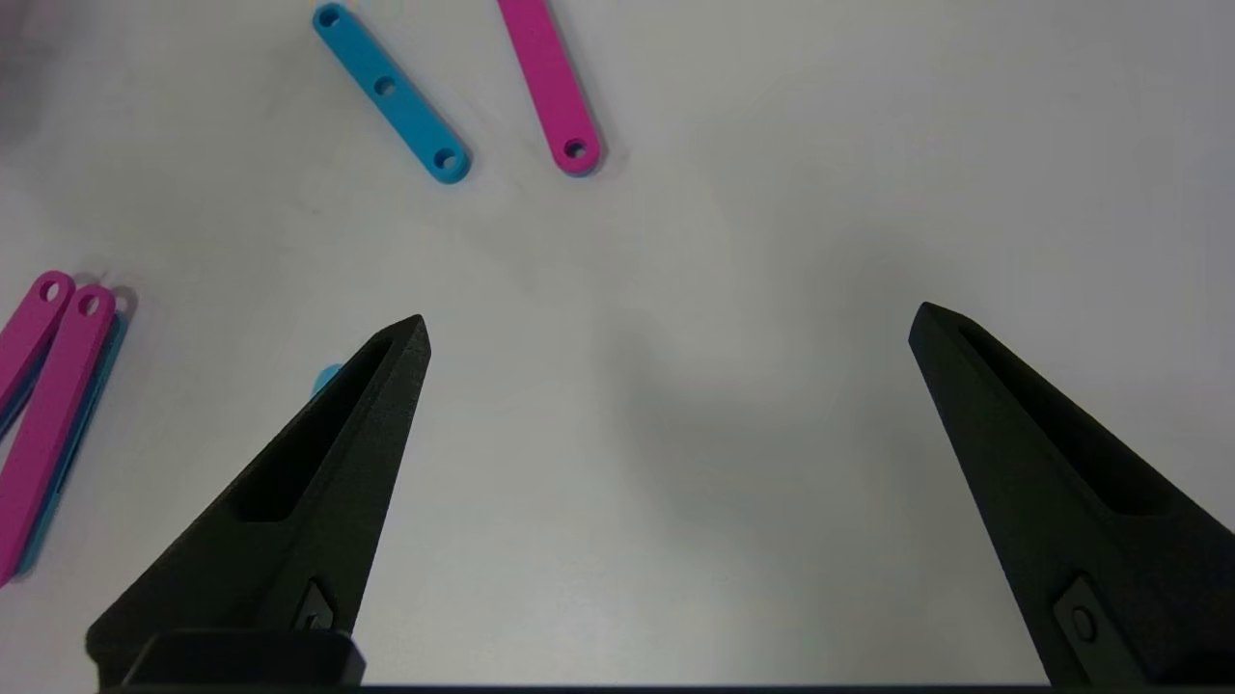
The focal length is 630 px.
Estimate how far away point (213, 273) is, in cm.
28.0
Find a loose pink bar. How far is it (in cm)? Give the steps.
Position in the image: (552, 88)
Edge pixels: (529, 92), (576, 74)
Size in the image = sqrt((576 - 529)^2 + (92 - 74)^2) = 50 px
Physical size: about 2.1 cm
Depth = focal length * physical size / size in the image = 630 * 2.1 / 50 = 26.5 cm
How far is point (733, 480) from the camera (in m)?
0.231
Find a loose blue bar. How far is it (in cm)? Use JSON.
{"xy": [392, 91], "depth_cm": 28.3}
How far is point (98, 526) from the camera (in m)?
0.258
